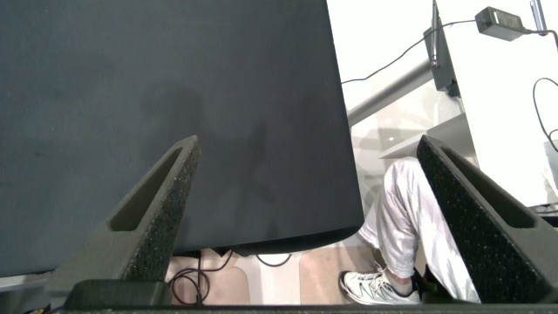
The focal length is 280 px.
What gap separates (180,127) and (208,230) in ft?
0.401

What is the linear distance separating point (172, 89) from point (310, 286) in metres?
0.937

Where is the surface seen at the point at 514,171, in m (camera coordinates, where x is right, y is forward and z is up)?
(0.458, 0.555, -0.028)

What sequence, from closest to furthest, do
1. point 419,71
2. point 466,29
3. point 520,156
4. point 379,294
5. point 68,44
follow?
point 68,44, point 520,156, point 466,29, point 419,71, point 379,294

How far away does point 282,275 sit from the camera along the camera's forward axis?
1.022m

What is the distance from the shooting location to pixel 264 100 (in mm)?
376

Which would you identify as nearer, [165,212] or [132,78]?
[165,212]

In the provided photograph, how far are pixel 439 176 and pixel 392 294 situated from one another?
39.37 inches

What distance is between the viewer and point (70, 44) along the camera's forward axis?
1.001 feet

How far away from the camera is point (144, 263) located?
0.073 m

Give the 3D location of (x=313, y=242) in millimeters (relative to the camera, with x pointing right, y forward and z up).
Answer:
(44, 412, -124)

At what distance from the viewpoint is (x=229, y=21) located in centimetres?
38.4

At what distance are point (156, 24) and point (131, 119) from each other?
0.127 meters

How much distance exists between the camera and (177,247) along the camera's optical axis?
0.981 feet

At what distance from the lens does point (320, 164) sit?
38.8cm

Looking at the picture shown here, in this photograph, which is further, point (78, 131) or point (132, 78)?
point (132, 78)

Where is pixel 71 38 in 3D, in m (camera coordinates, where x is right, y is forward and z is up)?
(-0.232, 0.307, 0.130)

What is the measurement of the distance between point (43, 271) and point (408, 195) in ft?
2.437

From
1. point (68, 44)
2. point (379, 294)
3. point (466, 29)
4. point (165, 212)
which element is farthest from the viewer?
point (379, 294)

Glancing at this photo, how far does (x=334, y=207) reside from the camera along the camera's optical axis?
38.1cm

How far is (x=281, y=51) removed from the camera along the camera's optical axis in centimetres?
40.4

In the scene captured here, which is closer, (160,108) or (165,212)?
(165,212)

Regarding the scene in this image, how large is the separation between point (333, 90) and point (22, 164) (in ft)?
1.228
